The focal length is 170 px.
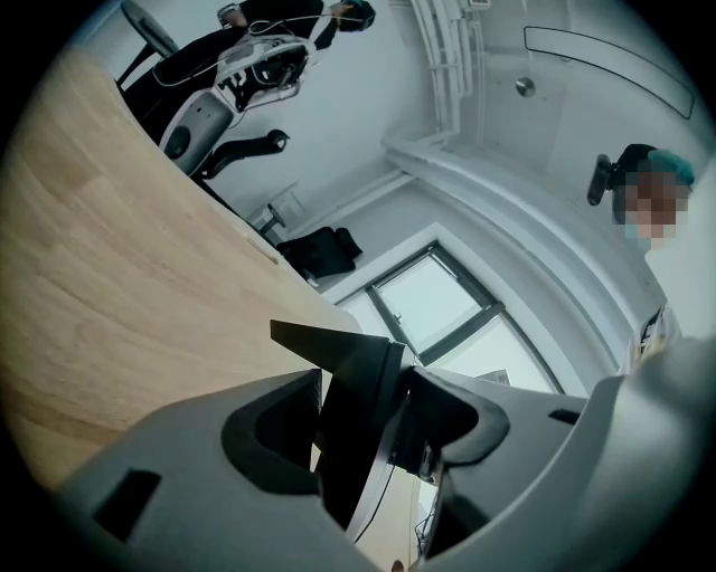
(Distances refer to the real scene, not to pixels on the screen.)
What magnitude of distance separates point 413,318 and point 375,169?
185.8cm

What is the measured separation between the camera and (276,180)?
4.907 feet

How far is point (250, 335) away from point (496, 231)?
1.681 metres

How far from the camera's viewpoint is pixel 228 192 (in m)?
1.315

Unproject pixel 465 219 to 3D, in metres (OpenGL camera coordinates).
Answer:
(0.977, 0.637, -1.409)

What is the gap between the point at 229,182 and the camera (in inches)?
49.39

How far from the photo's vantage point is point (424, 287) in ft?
5.278

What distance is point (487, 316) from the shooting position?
3.977ft

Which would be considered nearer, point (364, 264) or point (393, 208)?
point (364, 264)

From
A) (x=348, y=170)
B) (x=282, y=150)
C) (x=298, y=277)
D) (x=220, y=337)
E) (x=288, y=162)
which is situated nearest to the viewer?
(x=220, y=337)

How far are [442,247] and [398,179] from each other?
2.903ft

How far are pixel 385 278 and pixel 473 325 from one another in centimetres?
93.7

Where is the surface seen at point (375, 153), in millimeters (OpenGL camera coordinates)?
(146, 1606, -1736)

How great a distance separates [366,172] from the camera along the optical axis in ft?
6.188

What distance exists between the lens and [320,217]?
172.0cm

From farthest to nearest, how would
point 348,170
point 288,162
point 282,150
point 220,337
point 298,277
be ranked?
point 348,170 → point 288,162 → point 282,150 → point 298,277 → point 220,337

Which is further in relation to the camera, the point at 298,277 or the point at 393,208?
the point at 393,208

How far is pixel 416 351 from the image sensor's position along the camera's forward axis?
136.4 cm

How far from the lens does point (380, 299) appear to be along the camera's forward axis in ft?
5.386

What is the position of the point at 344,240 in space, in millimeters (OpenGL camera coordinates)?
(-181, 433, -1567)

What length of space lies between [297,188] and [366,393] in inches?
82.37

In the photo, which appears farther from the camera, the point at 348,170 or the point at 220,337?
the point at 348,170

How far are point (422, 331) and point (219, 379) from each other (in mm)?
1503
